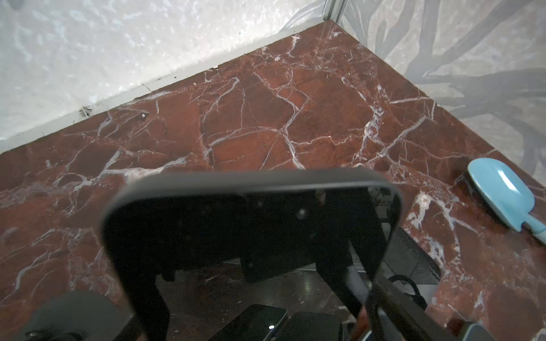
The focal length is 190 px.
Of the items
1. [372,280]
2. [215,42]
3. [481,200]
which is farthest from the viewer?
[215,42]

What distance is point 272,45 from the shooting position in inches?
13.24

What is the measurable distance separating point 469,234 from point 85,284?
1.330 feet

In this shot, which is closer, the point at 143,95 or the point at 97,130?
the point at 97,130

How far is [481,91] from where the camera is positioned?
1.055 feet

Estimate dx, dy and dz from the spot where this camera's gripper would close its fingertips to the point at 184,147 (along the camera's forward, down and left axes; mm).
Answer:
(137, -76, 106)

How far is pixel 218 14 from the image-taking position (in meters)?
0.292

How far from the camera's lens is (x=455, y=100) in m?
0.353

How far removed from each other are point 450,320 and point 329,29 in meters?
0.449

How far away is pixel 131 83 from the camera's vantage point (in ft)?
0.912

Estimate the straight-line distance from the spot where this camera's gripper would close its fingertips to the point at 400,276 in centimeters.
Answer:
17.1

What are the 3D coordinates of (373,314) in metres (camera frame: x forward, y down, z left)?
(0.070, 0.050, -0.038)

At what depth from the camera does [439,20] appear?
12.54 inches

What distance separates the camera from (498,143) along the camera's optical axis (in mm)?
331

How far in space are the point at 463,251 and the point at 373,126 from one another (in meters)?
0.177

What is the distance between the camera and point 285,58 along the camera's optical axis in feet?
1.070

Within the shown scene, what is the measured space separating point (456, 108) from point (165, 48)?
1.673 ft

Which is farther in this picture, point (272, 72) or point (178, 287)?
point (272, 72)

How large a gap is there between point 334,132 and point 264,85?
125 millimetres

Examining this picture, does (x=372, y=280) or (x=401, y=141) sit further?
(x=401, y=141)

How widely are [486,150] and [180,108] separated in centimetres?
45.7

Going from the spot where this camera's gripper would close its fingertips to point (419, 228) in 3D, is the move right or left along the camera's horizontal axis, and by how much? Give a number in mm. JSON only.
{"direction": "right", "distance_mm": 174}

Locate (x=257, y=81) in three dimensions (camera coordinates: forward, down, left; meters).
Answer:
(0.295, -0.127, 0.022)

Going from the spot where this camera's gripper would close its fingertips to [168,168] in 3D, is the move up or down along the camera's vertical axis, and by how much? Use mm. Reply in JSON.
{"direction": "up", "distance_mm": 52}

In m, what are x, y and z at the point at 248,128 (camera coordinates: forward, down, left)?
(0.256, -0.052, 0.032)

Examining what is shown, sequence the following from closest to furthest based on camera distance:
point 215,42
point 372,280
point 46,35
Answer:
1. point 372,280
2. point 46,35
3. point 215,42

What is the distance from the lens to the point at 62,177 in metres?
0.200
